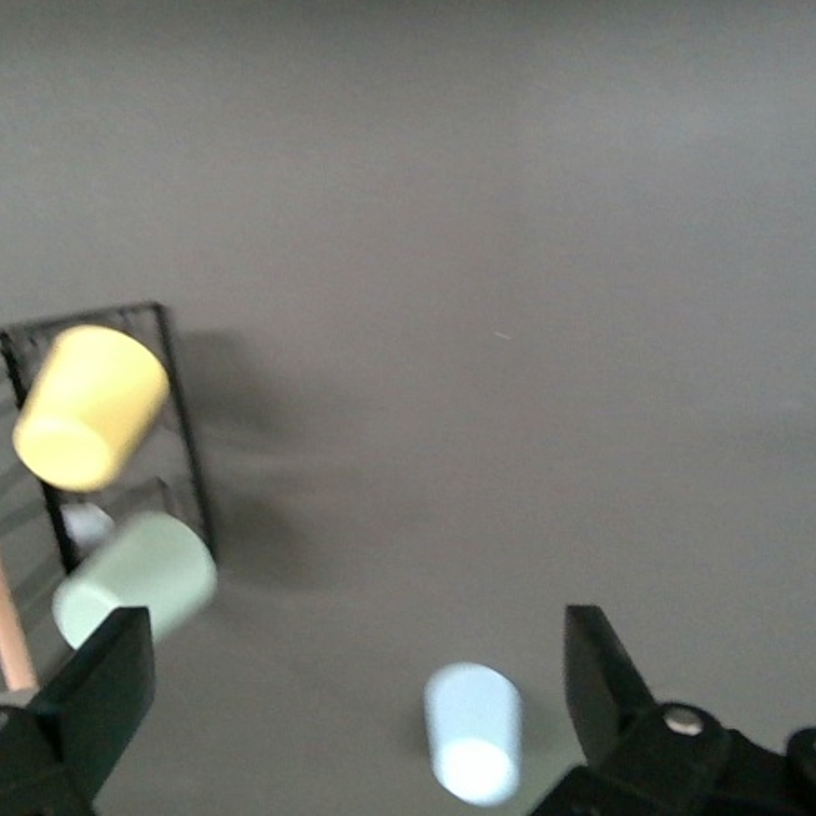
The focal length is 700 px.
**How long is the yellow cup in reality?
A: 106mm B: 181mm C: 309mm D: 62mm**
A

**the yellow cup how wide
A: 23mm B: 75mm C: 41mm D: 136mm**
B

